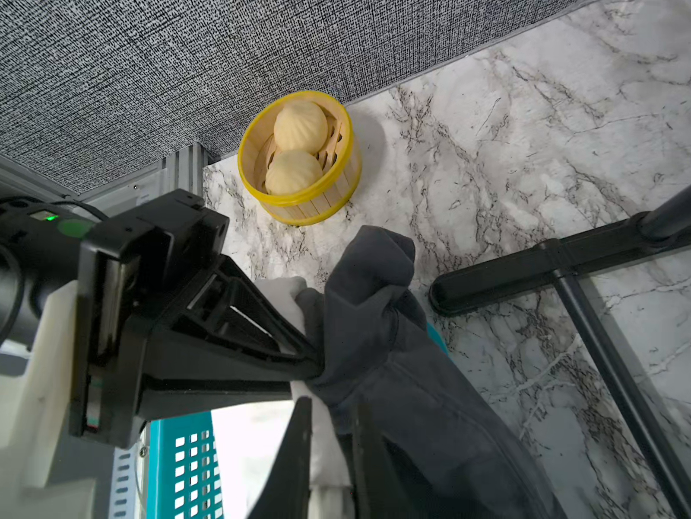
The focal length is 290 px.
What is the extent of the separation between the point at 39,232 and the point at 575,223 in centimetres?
42.9

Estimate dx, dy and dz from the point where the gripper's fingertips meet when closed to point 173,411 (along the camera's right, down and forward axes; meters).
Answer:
(-0.069, 0.012, 0.025)

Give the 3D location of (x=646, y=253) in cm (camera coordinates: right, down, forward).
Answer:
(27.3, -0.5, 27.6)

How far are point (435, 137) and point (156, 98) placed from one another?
1.411ft

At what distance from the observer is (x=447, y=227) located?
35.4 cm

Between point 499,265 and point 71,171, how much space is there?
27.90 inches

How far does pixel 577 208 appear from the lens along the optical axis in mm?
328

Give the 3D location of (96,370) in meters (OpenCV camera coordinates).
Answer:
(-0.095, 0.039, 0.106)

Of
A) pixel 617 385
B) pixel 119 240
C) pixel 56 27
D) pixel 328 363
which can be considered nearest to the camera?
pixel 119 240

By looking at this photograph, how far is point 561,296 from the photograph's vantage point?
0.28 meters

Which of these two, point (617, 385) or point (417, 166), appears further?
point (417, 166)

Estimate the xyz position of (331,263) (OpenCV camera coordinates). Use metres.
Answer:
(-0.019, 0.004, 0.377)

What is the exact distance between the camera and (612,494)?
10.06 inches

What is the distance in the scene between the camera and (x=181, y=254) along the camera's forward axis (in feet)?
0.40

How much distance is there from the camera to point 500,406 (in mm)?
290

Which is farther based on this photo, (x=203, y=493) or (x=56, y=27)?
(x=56, y=27)

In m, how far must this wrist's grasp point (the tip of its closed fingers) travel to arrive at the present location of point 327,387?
0.05

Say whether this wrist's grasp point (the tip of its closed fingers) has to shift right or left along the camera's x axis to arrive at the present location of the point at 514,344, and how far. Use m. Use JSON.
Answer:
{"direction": "right", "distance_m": 0.174}

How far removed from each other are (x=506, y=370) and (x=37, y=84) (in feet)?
2.24

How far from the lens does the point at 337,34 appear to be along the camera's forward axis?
0.42m

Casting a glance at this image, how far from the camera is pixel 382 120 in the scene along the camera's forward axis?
42.5 cm

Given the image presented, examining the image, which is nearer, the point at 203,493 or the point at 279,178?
the point at 203,493

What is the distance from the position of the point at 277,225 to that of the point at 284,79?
0.759ft

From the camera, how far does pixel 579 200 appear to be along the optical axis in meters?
0.33

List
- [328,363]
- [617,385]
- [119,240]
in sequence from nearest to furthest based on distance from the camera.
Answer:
[119,240] → [328,363] → [617,385]

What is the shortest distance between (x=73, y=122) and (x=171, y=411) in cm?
54.7

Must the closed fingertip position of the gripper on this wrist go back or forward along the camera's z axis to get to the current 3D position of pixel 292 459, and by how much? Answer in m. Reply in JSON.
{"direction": "back", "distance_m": 0.028}
